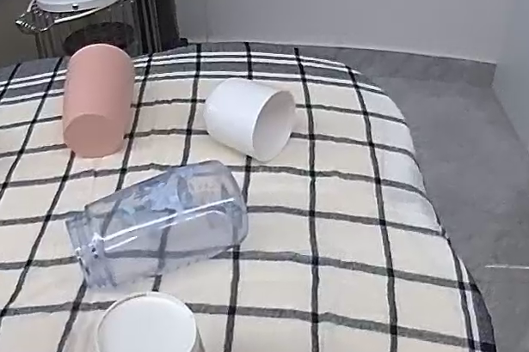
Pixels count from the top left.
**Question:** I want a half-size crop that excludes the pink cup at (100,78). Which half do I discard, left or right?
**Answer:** left

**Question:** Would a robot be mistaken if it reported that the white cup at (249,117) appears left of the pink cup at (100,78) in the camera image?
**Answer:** yes

